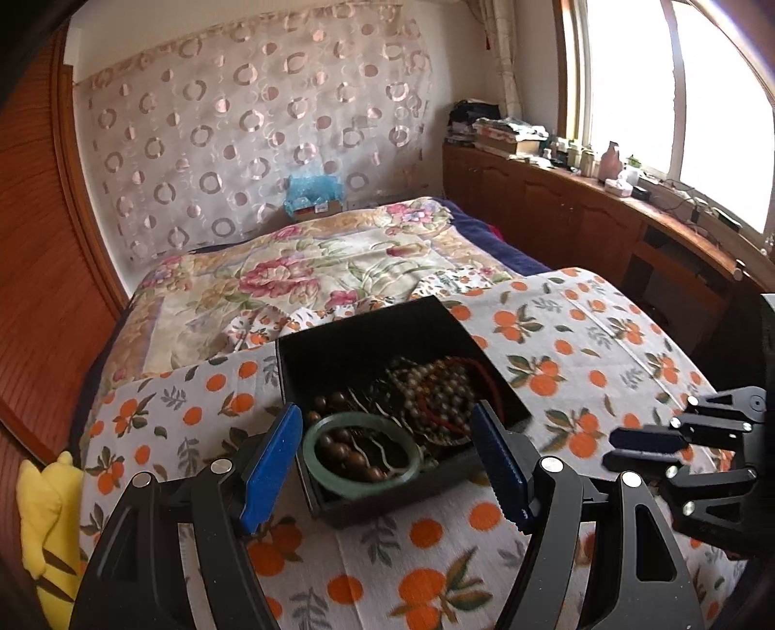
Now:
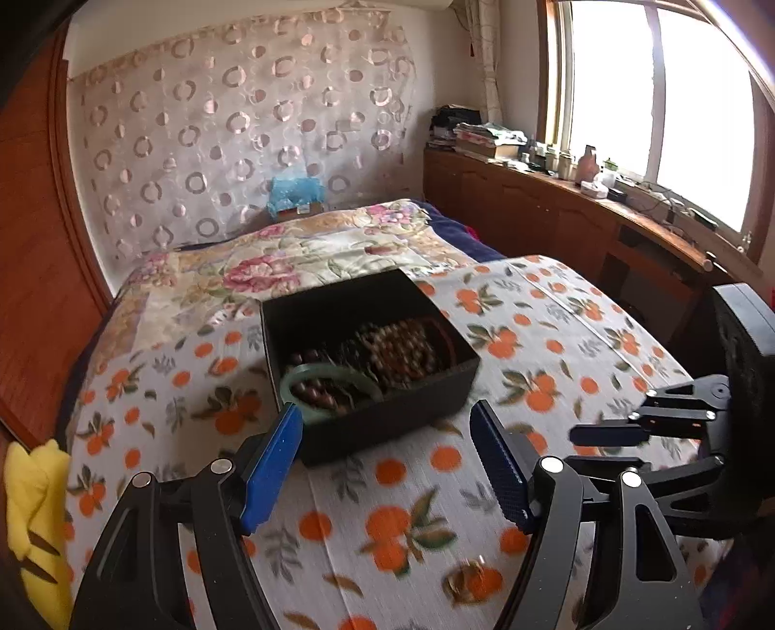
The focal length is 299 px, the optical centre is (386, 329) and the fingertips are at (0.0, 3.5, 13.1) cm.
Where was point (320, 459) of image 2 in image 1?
[350, 520]
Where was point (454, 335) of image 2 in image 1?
[496, 375]
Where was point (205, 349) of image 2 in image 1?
[217, 382]
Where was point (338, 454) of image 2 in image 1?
[370, 514]
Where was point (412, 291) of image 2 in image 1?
[447, 320]
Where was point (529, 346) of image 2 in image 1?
[572, 379]
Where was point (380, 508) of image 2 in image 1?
[415, 571]
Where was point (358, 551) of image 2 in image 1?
[390, 613]
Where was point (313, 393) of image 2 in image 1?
[341, 450]
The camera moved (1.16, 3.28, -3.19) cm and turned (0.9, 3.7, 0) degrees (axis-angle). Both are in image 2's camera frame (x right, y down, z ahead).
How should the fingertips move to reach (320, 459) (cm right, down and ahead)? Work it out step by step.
Match in image 1: (350, 520)
Lens distortion: too large to triangulate
Depth by eye ≈ 17.8 cm
Right of the camera ≈ -4.3 cm
Down from the camera ≈ 8.4 cm
Offset = (right, down, depth) - fingertips = (-4.3, 8.4, 17.8) - (0.0, 3.5, 13.1) = (-4.3, 4.9, 4.7) cm
Between the fingers? no
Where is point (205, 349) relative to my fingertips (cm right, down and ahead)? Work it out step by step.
Match in image 1: (217, 382)
Lens distortion: too large to triangulate
Depth by eye ≈ 26.5 cm
Right of the camera ≈ -18.7 cm
Down from the camera ≈ 2.0 cm
Offset = (right, down, depth) - fingertips = (-18.7, 2.0, 26.5) - (0.0, 3.5, 13.1) = (-18.7, -1.5, 13.4) cm
Between the fingers? no
